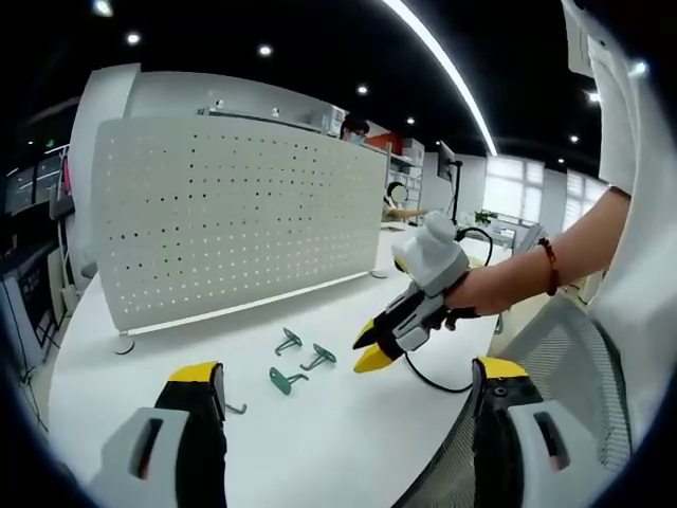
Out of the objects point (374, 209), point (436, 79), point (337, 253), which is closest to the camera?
point (337, 253)

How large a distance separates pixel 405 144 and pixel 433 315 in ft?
17.55

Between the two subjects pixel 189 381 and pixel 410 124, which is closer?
pixel 189 381

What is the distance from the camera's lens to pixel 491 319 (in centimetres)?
44.8

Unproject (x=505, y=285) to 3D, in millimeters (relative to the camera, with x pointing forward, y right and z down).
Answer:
(193, 172, 28)

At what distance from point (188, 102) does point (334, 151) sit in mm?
2675

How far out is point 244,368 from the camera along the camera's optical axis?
26.8 centimetres

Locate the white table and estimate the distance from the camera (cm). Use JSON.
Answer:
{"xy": [317, 445], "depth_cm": 17.4}

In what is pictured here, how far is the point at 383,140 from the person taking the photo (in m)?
4.17

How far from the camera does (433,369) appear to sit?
0.977 ft

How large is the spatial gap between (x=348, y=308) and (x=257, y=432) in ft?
1.08

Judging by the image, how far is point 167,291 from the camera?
11.75 inches

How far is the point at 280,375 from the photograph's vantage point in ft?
0.81

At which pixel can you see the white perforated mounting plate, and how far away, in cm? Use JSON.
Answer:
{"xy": [233, 212], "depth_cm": 35.9}

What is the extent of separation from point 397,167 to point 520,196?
3242mm

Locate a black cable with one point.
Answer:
(434,381)

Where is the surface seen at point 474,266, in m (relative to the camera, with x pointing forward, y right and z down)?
(0.843, 0.558, 0.029)

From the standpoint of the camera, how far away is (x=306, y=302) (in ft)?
1.60

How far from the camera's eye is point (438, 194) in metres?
4.74

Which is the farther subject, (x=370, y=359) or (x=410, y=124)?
(x=410, y=124)

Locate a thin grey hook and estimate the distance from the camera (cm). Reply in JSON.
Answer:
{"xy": [235, 410], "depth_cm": 19.5}
